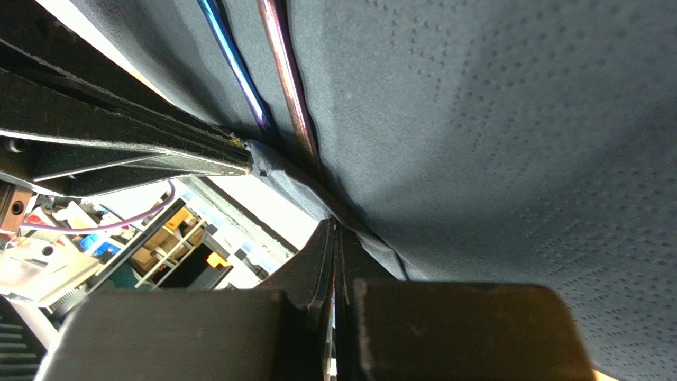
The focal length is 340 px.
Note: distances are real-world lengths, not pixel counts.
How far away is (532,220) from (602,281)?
0.062ft

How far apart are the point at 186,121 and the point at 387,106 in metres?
0.092

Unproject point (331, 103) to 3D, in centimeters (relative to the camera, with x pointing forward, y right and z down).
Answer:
(8.5, -0.1, -2.1)

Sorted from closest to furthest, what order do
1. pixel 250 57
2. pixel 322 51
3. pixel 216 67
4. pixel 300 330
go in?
pixel 300 330 → pixel 322 51 → pixel 250 57 → pixel 216 67

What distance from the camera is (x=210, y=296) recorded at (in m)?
0.034

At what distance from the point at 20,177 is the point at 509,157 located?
15.7cm

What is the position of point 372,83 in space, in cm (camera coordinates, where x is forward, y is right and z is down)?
(6.9, 0.8, -2.2)

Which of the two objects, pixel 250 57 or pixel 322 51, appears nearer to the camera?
pixel 322 51

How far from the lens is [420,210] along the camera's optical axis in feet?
0.317

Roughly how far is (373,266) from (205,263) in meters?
4.314

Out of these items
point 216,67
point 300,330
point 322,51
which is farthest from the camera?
point 216,67

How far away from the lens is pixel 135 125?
118 millimetres

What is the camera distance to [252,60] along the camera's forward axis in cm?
9.4

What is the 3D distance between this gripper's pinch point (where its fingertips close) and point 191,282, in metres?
4.294

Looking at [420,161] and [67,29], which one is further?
[67,29]

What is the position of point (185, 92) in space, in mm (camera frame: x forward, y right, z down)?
(161, -70, -46)

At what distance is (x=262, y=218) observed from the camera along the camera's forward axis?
1.020 feet

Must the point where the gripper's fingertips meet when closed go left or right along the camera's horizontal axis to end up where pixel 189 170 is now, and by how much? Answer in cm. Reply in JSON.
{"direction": "left", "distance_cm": 6.4}

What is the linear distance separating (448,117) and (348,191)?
0.200ft

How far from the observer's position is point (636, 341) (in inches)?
2.99

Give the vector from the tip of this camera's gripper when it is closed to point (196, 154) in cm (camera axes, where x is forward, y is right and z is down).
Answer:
(-1.6, -5.3, -3.1)

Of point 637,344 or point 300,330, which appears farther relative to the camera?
point 637,344

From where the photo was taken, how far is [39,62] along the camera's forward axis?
0.099 meters

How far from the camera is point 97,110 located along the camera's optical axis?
4.36 inches

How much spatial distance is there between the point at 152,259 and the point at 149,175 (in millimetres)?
4445

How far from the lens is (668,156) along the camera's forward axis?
0.140 feet

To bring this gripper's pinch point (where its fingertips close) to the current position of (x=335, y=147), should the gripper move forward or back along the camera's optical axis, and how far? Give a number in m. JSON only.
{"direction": "back", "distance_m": 0.048}
